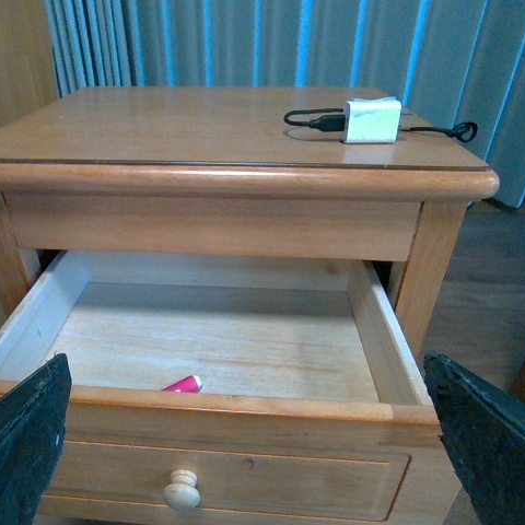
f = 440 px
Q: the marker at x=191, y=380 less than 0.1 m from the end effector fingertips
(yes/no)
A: no
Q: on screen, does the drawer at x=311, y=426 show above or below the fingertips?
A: below
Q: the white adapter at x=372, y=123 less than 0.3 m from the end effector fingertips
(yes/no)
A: no
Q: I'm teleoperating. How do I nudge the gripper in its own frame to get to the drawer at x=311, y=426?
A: right: 0.055 m, down: 0.143 m, forward: 0.102 m
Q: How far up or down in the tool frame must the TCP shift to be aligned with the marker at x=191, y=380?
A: down: 0.223 m
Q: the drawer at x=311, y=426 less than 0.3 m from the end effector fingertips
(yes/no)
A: yes
